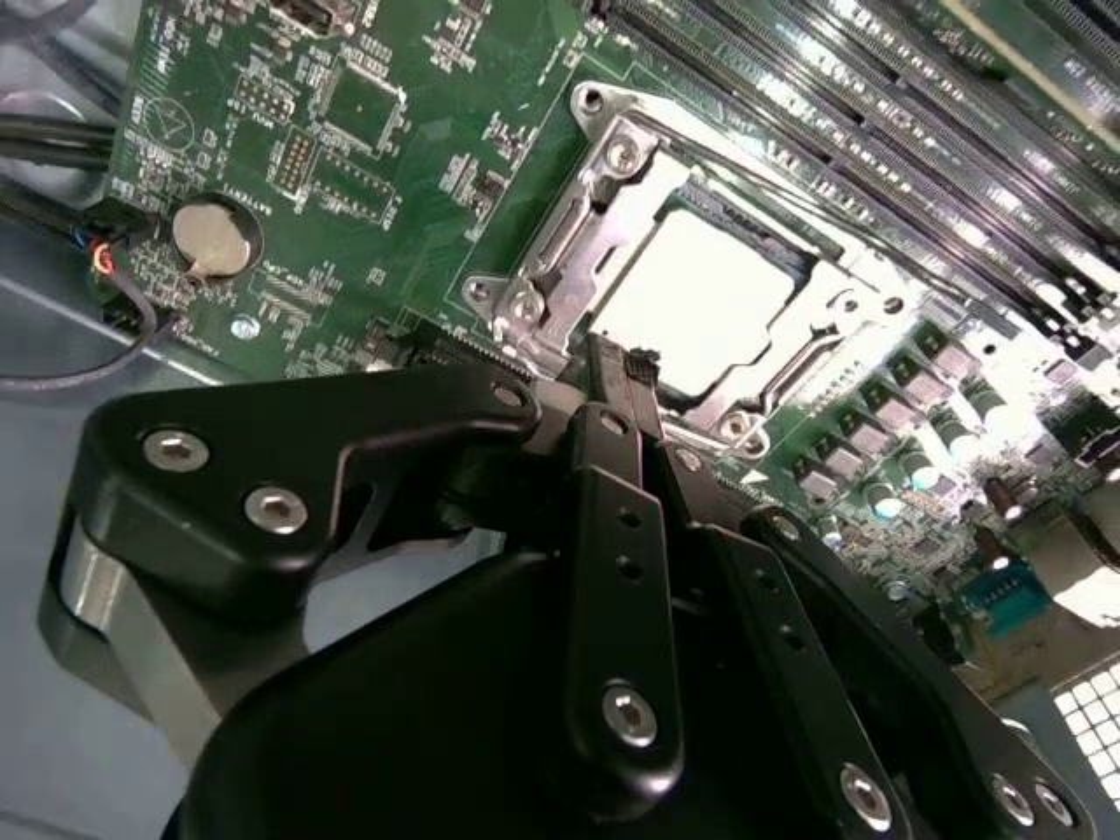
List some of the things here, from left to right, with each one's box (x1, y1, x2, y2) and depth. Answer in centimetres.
- black cable: [0, 268, 177, 394]; 18.3 cm
- black cable: [0, 138, 110, 172]; 18.2 cm
- black cable: [0, 114, 116, 145]; 17.9 cm
- black cable: [24, 38, 122, 117]; 17.5 cm
- green motherboard: [108, 0, 1120, 593]; 16.9 cm

